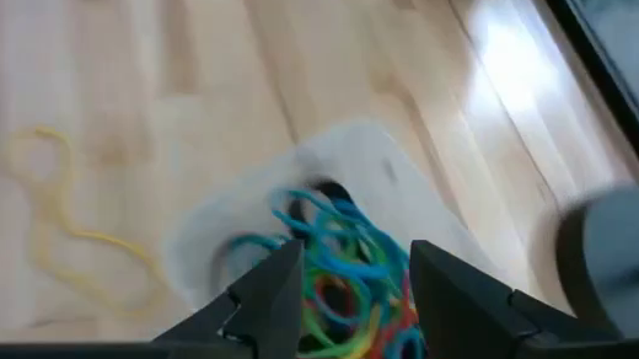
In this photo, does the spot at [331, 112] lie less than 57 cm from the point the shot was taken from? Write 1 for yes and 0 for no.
1
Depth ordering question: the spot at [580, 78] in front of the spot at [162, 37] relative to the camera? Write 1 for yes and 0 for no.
0
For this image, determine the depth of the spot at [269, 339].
~6.4 cm
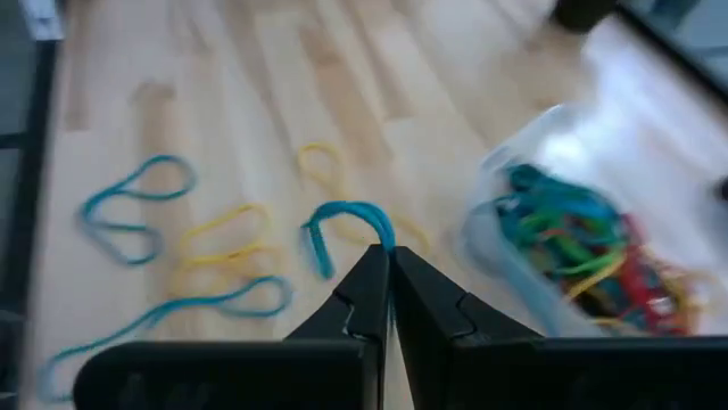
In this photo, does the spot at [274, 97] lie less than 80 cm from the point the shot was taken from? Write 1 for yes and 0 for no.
1
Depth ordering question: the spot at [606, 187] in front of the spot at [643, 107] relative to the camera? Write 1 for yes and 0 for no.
1
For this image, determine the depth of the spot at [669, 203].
~35.4 cm
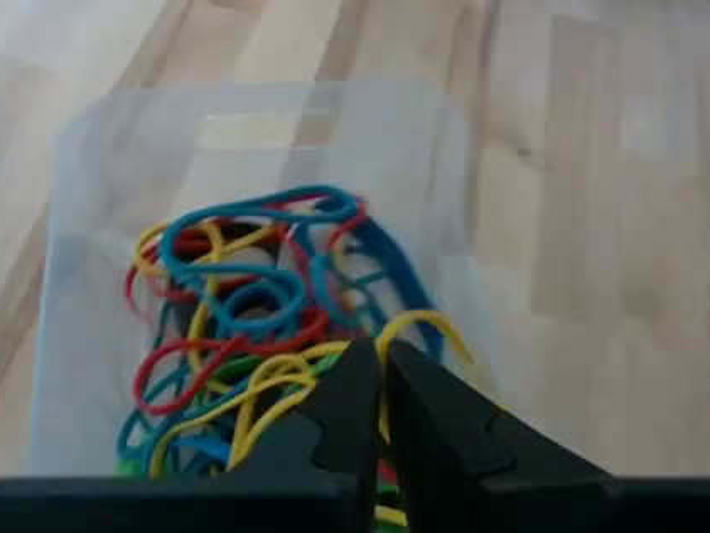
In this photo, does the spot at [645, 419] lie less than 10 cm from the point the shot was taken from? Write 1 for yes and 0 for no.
0
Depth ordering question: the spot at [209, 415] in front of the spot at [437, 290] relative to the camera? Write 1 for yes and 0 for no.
1
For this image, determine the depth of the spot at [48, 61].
~28.9 cm
